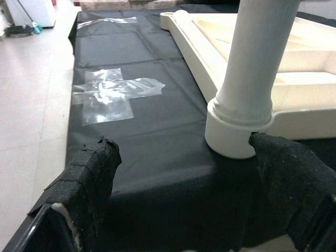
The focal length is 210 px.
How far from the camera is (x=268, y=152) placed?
0.088 meters

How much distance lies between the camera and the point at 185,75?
0.336 m

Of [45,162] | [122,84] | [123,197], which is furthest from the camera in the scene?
[45,162]

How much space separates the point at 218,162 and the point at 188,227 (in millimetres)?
60

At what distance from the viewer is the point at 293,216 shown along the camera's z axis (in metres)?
0.071

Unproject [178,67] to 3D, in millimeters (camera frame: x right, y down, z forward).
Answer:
(12, -98, 363)

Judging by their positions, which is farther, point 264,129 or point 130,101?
point 130,101

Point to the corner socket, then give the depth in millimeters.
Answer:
(236,131), 178 millimeters

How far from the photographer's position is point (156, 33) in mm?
523

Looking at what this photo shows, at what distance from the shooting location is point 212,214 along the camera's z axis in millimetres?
181

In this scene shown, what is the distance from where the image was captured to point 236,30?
0.148 meters

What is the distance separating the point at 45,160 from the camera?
1093mm

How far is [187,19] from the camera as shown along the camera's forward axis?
0.488m

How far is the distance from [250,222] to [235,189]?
1.94 inches

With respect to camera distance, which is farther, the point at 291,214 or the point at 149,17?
the point at 149,17

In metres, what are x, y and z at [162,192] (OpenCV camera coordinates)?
(-0.007, 0.051, 0.164)

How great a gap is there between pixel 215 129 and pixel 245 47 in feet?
0.237

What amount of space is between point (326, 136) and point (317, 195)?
19.1cm
